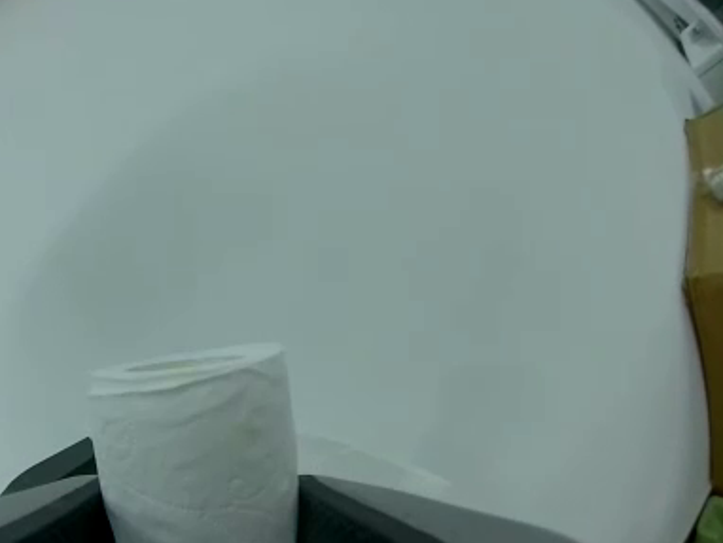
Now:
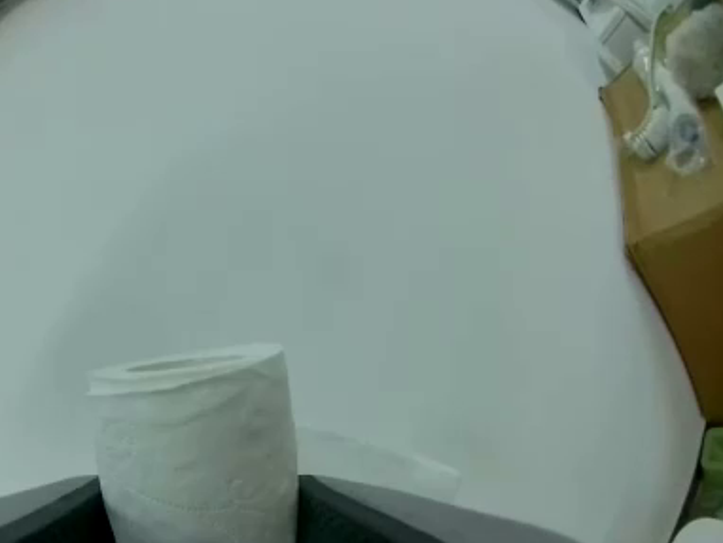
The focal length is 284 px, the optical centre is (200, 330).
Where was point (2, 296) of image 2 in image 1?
[43, 184]
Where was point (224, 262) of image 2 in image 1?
[304, 166]
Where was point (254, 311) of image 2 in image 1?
[332, 223]
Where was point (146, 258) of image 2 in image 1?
[215, 152]
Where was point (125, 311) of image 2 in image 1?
[184, 204]
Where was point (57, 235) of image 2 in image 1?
[114, 123]
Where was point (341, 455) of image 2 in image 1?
[404, 397]
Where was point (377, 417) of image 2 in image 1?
[445, 364]
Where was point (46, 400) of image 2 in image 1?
[78, 296]
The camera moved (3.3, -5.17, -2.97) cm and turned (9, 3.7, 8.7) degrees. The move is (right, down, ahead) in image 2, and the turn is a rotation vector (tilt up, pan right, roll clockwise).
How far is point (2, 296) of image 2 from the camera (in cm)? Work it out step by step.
In image 1: (43, 184)
Lens distortion: too large to triangulate
Depth by eye ≈ 33.8 cm
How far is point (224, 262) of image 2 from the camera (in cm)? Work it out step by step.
In image 1: (304, 166)
Lens distortion: too large to triangulate
Depth by eye ≈ 28.4 cm
